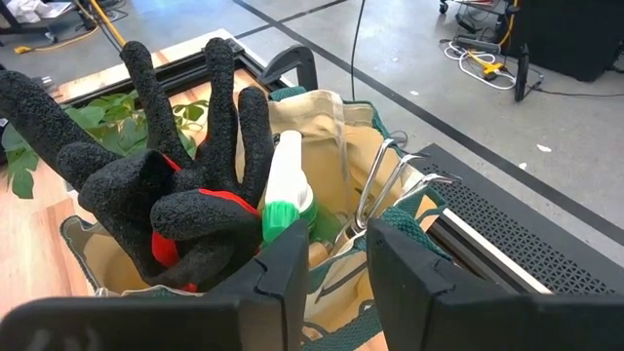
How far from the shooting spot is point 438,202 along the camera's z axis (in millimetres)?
194

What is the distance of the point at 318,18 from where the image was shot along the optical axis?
2.689 metres

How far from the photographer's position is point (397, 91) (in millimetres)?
1884

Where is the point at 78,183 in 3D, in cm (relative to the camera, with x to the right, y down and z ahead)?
(-9.4, 0.3, 12.7)

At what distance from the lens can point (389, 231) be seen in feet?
0.302

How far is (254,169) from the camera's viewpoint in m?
0.152

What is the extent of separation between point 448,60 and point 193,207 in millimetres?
2294

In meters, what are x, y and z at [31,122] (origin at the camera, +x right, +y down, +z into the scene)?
(-0.110, -0.022, 0.124)

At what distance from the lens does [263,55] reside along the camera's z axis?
2353 millimetres

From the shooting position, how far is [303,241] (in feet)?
0.280

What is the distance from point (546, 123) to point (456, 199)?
145.8cm

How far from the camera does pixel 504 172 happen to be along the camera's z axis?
55.16 inches

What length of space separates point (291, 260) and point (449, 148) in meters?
1.618

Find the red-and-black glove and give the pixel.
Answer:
[185,185]

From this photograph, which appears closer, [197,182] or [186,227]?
[186,227]

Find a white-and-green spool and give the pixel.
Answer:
[284, 199]

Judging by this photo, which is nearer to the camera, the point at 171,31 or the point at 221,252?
the point at 221,252

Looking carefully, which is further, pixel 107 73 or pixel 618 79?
pixel 618 79

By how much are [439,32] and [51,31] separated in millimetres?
3512
